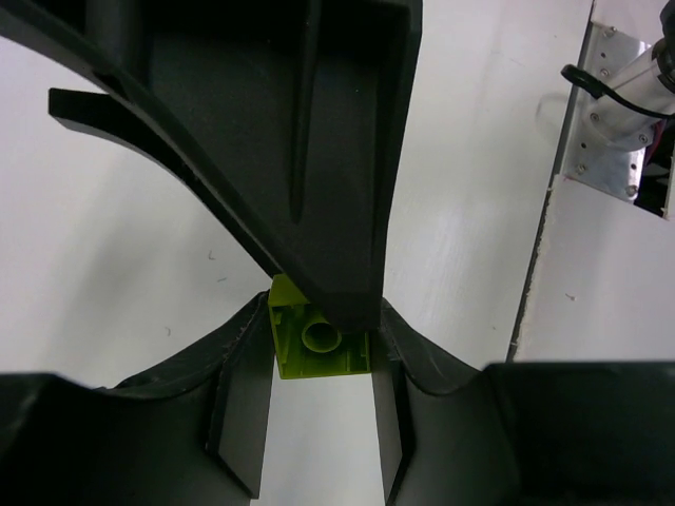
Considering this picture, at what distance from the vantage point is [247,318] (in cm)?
11.7

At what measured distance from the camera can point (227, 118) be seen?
9.2 cm

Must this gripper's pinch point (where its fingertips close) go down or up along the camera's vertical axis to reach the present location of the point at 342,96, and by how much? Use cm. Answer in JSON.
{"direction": "up", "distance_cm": 5.6}

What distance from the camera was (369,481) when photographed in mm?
341

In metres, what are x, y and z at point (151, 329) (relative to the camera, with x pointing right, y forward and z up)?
(-0.156, 0.338, -0.062)

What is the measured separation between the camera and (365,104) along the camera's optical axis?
101 millimetres

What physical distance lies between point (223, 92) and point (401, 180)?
0.324 meters

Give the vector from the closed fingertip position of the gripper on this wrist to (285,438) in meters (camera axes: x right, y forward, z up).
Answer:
(-0.039, 0.189, -0.133)

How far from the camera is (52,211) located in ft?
1.130

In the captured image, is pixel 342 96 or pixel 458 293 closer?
pixel 342 96

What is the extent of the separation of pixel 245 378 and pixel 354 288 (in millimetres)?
34

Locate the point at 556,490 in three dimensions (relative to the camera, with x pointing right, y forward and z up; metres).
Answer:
(0.015, 0.028, -0.017)

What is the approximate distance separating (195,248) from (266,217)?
0.930ft

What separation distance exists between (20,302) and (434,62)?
1.453 ft

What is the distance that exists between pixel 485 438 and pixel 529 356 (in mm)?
385

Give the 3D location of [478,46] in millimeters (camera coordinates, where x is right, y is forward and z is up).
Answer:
(150, 451, 227)

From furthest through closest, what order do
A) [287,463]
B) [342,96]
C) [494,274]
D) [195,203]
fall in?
[494,274], [195,203], [287,463], [342,96]

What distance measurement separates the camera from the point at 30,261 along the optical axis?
0.334 meters

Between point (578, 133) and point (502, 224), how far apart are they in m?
0.141

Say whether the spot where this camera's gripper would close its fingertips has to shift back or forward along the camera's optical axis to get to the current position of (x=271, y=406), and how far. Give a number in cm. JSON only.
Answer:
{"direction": "forward", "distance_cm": 19.2}

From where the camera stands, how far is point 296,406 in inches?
13.55

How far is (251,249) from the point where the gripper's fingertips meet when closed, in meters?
0.041

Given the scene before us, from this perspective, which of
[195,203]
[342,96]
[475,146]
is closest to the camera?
[342,96]

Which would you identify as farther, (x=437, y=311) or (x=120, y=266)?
(x=437, y=311)

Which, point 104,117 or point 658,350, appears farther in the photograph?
point 658,350

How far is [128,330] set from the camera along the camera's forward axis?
335mm

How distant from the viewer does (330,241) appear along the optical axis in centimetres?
10.1
